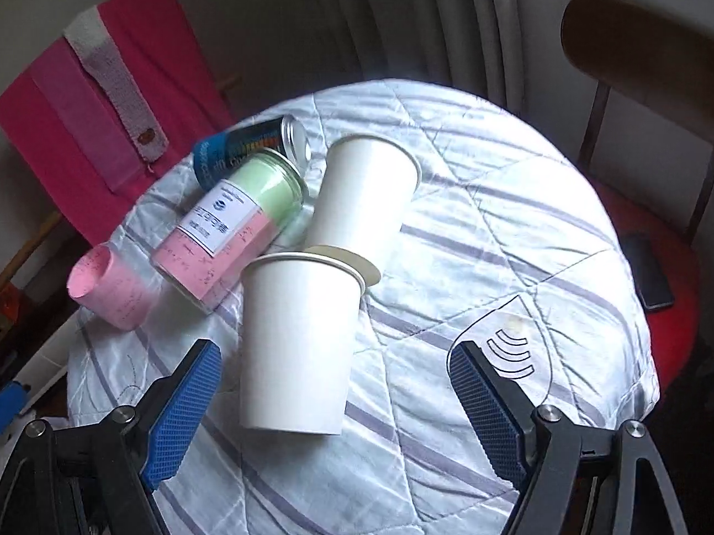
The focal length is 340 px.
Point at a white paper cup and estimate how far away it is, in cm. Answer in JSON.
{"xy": [301, 300], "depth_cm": 16.5}
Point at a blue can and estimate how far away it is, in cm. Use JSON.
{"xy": [222, 153], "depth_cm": 31.5}
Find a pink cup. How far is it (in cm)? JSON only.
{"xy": [102, 282], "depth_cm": 24.1}
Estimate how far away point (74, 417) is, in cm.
23.8
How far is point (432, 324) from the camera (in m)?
0.196
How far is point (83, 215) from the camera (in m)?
0.927
